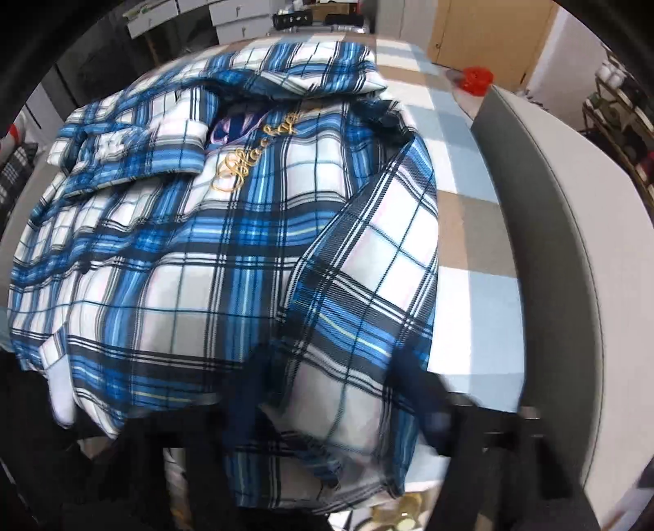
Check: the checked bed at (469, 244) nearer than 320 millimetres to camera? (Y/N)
Y.
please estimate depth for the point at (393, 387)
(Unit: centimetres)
9.3 centimetres, roughly.
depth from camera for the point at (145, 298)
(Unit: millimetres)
I'd estimate 120 millimetres.
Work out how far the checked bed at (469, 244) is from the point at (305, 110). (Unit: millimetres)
Just about 165 millimetres.
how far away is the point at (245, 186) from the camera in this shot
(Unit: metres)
About 0.145 metres from the camera.
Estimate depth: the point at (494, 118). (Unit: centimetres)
16.1 centimetres, roughly.
